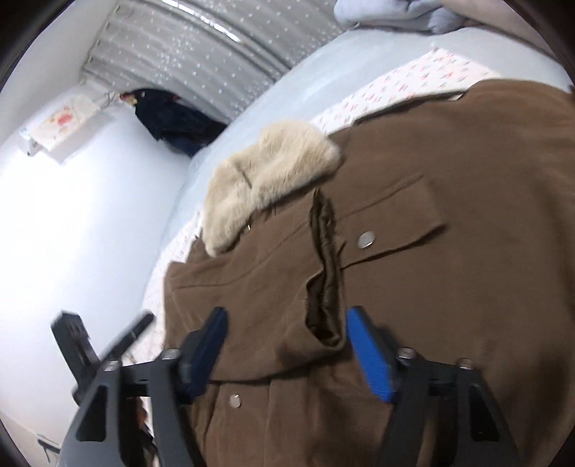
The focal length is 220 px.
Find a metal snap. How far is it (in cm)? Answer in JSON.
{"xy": [366, 240], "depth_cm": 16.9}
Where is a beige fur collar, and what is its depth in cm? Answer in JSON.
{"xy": [265, 180], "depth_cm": 28.6}
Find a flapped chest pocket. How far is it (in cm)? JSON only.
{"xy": [391, 223], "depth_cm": 16.1}
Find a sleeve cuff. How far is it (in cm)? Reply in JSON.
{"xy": [325, 283], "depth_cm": 16.9}
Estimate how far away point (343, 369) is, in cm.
14.0
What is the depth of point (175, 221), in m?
0.997
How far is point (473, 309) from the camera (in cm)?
9.5
